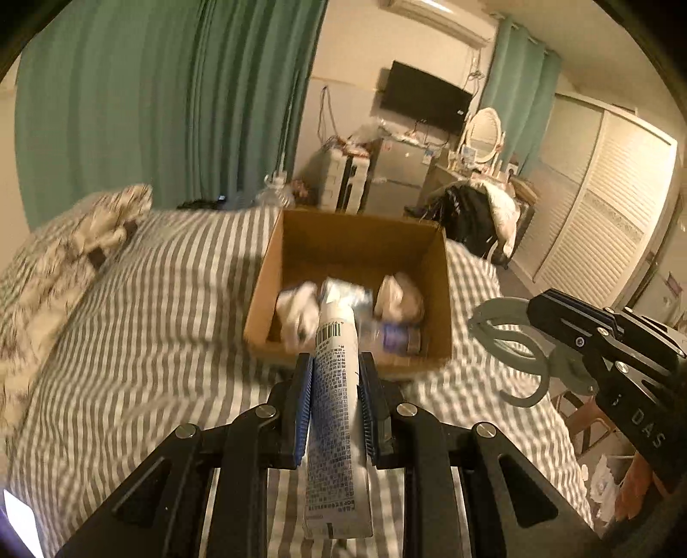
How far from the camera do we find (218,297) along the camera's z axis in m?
0.338

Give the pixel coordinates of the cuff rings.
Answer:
(510, 341)

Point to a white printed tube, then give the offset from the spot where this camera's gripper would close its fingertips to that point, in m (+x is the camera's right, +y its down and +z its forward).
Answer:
(332,429), offset (0.000, 0.010, -0.051)

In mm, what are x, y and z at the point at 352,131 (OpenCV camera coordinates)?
(150, -1253, 1770)

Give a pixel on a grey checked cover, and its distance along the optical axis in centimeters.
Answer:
[142,343], 29.4 centimeters

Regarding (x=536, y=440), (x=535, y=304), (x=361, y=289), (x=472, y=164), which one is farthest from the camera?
(x=472, y=164)

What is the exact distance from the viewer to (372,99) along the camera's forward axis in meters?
1.605

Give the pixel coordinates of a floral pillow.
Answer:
(59, 262)

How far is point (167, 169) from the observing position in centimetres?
144.5

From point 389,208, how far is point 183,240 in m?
1.704

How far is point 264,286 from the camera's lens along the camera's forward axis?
0.991 feet

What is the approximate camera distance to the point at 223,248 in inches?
15.04

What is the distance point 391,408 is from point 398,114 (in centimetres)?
221.4

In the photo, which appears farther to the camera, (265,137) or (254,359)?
(265,137)

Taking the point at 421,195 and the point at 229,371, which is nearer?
the point at 229,371

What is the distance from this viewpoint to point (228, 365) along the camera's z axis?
28.4cm

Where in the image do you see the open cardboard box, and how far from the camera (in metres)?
(259, 295), 0.287 metres

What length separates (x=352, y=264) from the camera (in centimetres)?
42.7

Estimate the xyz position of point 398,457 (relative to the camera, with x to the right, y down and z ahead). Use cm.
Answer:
(1.8, 4.6, 6.3)

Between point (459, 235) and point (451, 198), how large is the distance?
180mm

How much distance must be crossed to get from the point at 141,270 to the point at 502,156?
2687 millimetres

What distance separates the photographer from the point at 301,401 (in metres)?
0.080
